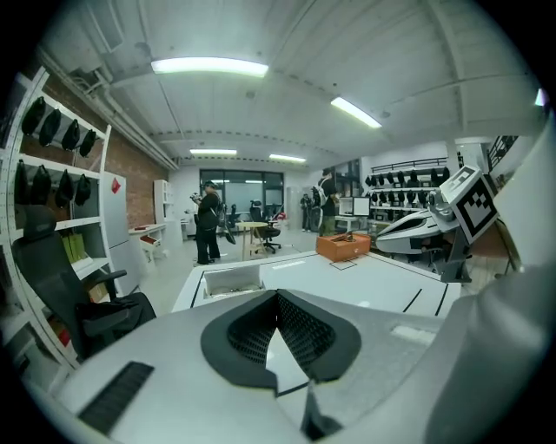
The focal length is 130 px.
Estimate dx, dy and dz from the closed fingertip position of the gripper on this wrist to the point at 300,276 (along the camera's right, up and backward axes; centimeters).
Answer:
(6.9, -13.0, -31.6)

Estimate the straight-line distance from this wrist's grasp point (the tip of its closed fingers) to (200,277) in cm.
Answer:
43.3

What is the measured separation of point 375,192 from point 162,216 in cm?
570.8

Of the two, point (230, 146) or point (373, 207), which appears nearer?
point (373, 207)

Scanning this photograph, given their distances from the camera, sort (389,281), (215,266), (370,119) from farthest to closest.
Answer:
(370,119), (215,266), (389,281)

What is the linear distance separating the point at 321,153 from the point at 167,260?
5.364m

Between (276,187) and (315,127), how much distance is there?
2856mm

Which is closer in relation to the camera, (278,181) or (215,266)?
(215,266)

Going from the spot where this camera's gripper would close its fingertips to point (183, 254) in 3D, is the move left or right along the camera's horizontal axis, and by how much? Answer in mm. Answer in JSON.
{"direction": "left", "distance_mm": 2221}

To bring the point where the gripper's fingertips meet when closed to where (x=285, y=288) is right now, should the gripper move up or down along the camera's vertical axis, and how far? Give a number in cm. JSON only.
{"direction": "down", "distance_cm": 14.0}

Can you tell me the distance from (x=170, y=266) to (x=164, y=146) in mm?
3401

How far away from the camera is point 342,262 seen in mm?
509

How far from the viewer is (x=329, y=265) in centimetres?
49.1

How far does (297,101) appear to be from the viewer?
6.022 ft

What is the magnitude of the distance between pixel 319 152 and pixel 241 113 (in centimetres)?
285.1

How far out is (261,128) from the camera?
276.4cm

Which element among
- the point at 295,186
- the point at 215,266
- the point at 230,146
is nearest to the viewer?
the point at 215,266

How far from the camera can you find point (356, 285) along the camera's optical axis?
1.119 ft

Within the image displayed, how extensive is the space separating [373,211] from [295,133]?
114.96 inches

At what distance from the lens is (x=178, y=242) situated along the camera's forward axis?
3.223m

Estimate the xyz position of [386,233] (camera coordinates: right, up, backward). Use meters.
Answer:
(0.192, -0.019, -0.193)

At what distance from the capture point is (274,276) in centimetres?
43.2

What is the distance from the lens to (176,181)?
3.933 m

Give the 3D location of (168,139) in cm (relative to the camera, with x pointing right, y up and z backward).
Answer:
(-264.1, 202.9, -229.1)

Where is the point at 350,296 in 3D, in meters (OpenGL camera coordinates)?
(0.197, -0.199, -0.300)

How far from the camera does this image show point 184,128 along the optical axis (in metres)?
2.301

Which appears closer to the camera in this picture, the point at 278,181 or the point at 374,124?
the point at 374,124
